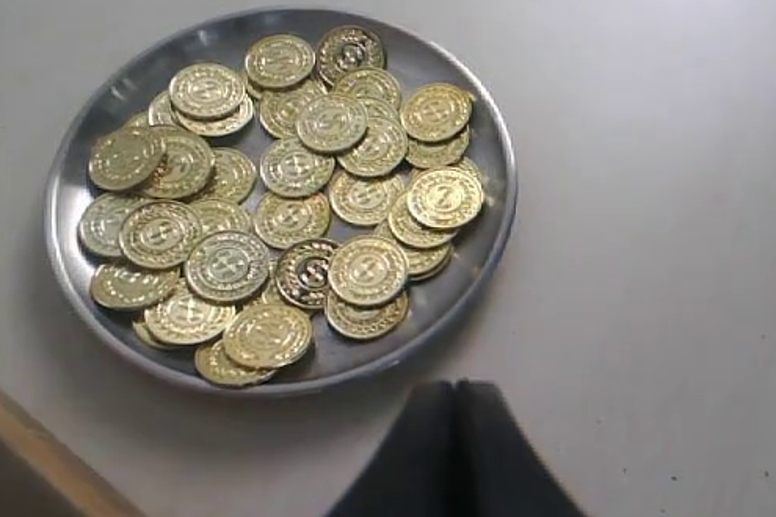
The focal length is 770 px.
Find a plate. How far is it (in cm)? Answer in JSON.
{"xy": [419, 63], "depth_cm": 37.9}
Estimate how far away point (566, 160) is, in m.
0.359
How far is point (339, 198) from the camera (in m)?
0.342
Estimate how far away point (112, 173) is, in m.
0.336
